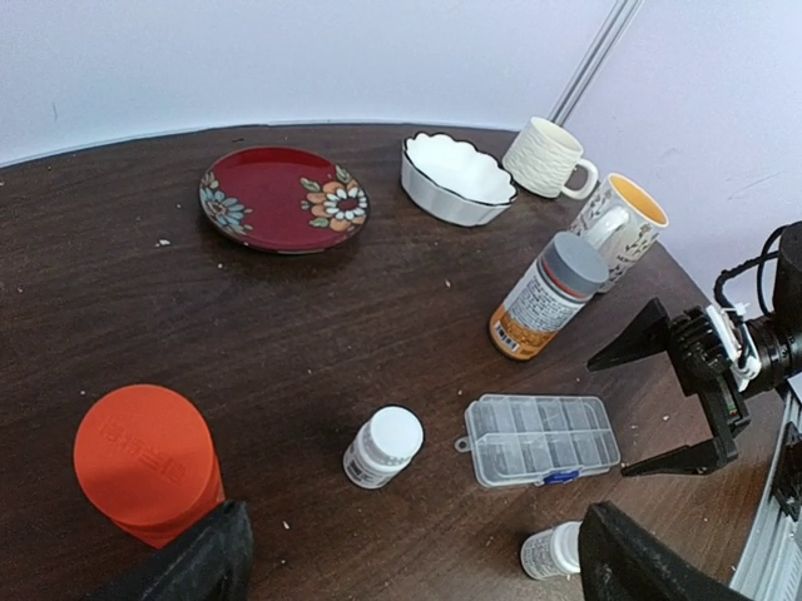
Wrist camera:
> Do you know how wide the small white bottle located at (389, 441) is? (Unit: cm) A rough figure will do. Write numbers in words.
Three centimetres.
